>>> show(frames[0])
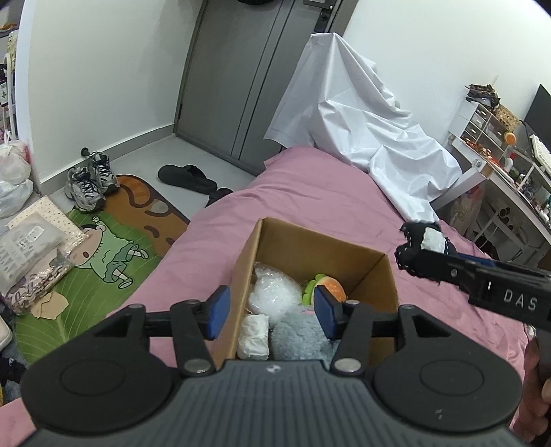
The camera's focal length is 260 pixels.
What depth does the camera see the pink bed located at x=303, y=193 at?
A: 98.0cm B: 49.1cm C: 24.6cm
B

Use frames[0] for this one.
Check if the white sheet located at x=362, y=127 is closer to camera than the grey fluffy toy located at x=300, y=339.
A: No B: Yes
A

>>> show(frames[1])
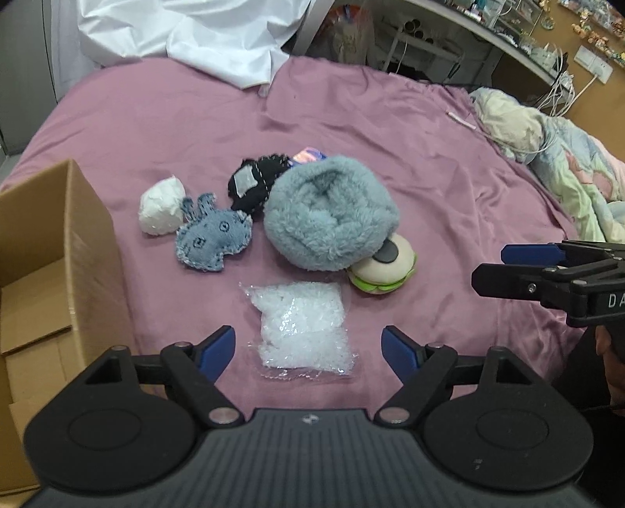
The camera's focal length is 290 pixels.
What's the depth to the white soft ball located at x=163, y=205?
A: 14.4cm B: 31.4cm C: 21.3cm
C

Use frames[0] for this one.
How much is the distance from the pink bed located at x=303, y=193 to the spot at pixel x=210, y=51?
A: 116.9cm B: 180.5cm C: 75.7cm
A

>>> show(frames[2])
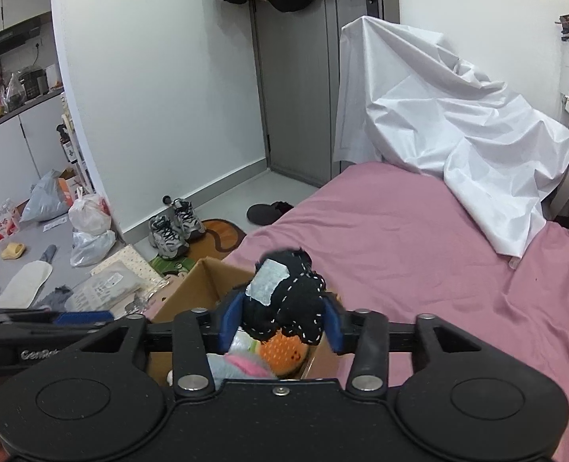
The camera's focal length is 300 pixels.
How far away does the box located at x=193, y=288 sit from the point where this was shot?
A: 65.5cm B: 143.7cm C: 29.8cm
C

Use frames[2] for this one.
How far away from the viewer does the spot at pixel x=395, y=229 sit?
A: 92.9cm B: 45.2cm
B

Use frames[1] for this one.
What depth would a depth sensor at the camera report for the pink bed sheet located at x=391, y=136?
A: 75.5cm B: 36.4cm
B

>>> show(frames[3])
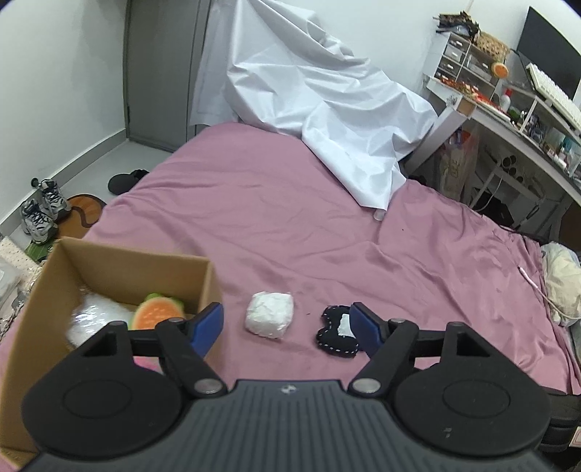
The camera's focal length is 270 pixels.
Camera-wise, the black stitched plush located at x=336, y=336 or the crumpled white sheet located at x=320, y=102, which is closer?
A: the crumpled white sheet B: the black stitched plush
B

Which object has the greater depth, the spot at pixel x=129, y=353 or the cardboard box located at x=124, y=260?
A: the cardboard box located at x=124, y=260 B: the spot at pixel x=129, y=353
A

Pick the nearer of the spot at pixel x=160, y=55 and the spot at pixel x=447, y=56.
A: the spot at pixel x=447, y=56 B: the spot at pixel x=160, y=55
A

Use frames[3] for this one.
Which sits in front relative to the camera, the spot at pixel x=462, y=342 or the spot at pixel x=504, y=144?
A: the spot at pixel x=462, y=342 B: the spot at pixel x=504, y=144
A

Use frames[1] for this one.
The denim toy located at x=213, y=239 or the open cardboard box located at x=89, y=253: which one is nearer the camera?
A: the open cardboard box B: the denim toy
A

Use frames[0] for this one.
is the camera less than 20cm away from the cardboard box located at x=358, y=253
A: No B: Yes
A

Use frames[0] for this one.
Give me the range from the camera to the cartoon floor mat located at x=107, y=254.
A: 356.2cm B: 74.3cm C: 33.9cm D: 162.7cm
B

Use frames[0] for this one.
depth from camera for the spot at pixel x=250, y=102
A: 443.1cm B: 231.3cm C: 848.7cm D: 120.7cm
D

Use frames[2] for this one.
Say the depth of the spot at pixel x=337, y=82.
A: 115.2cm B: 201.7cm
A

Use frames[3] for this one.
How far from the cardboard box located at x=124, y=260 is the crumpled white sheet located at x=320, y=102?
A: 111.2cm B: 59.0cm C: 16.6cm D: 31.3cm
B

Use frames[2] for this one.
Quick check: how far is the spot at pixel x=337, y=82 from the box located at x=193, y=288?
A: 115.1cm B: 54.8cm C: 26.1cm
A

